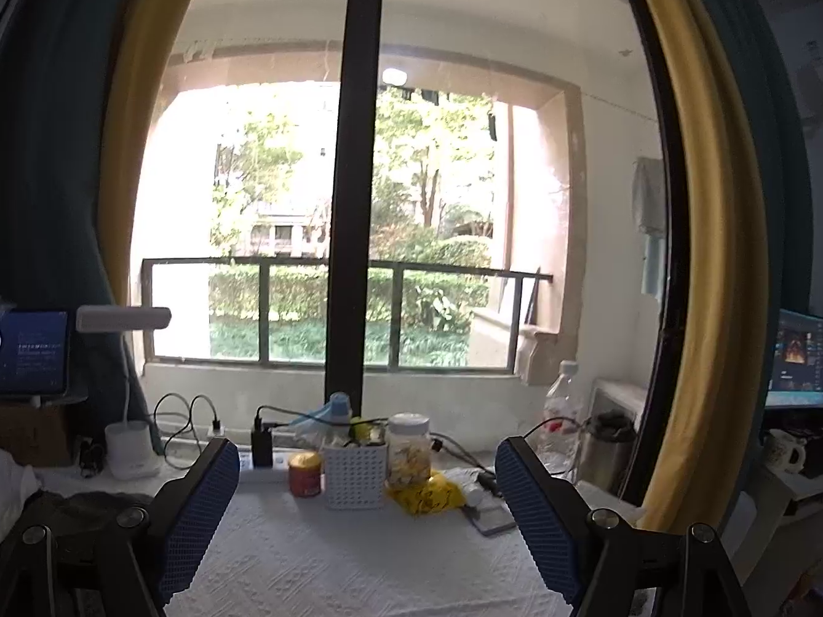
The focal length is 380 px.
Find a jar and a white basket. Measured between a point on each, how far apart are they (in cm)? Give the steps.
Jar: pixel (409, 457), depth ≈ 56.0 cm
White basket: pixel (353, 479), depth ≈ 54.7 cm
Offset in the image plane ≈ 9.0 cm
Depth offset = 56.0 − 54.7 = 1.3 cm
Total distance = √(offset in the image plane² + depth offset²) = √(9.0² + 1.3²) = 9.1 cm
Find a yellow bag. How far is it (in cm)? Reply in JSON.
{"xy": [424, 497], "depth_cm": 53.2}
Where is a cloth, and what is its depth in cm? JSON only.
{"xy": [372, 599], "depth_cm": 36.4}
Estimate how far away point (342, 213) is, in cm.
63.6
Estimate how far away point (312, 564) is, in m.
0.422
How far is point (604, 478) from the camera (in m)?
0.449
